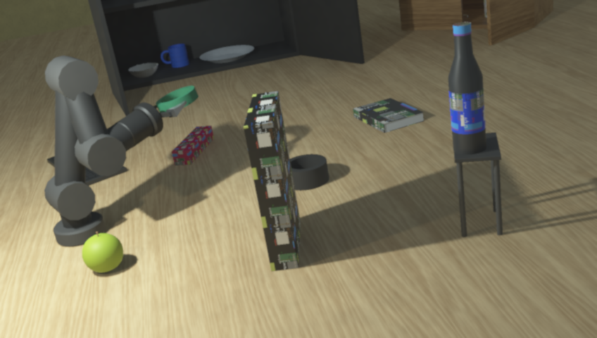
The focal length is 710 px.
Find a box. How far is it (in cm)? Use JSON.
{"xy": [273, 179], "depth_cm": 125.4}
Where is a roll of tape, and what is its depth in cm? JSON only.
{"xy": [184, 92], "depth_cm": 169.9}
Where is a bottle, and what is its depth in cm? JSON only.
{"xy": [466, 95], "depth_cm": 123.5}
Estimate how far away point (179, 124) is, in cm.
226.4
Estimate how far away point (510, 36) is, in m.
2.617
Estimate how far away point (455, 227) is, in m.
1.377
